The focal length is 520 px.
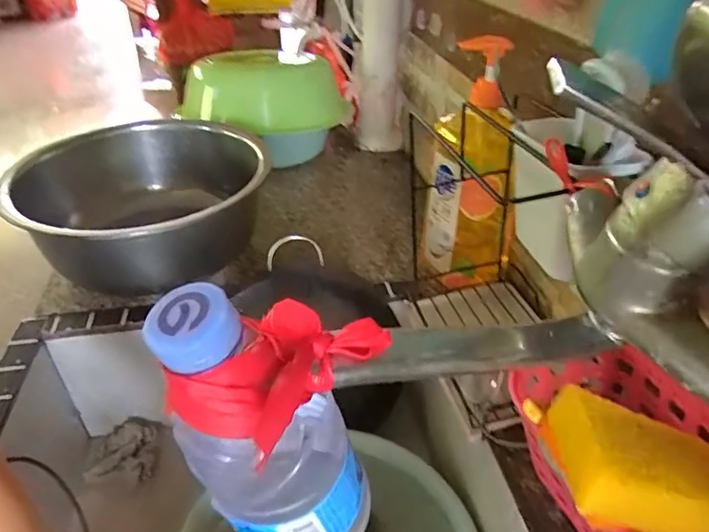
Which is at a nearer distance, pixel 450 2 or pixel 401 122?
pixel 450 2

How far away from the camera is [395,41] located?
39.66 inches

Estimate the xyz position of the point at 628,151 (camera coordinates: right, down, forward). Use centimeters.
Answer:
(17.7, -7.4, 33.6)

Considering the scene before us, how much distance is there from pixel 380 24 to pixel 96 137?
0.579 meters

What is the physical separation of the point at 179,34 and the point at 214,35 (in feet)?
0.318

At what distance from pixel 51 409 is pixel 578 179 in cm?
63.8

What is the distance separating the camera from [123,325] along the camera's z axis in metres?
0.622

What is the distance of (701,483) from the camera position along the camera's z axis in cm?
27.1

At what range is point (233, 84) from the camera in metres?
0.934

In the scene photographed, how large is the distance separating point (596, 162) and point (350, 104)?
0.793m

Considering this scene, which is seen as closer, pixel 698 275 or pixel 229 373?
pixel 229 373

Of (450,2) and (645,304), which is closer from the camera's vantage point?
(645,304)

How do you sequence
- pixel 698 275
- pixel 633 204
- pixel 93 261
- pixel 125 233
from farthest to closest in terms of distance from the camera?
pixel 93 261 → pixel 125 233 → pixel 698 275 → pixel 633 204

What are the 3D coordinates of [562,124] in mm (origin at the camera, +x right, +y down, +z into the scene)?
(164, -112, 409)

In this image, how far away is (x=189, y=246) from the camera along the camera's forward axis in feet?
2.191

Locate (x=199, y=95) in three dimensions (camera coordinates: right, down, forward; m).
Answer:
(-0.295, -0.323, 0.973)

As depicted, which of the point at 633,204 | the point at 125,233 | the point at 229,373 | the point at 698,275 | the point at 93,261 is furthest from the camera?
the point at 93,261

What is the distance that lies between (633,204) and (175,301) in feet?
0.671

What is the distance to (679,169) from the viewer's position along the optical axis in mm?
217

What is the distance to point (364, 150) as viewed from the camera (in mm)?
1061

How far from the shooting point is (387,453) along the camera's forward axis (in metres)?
0.600

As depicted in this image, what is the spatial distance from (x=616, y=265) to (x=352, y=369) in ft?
0.454

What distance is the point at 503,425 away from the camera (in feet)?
1.595
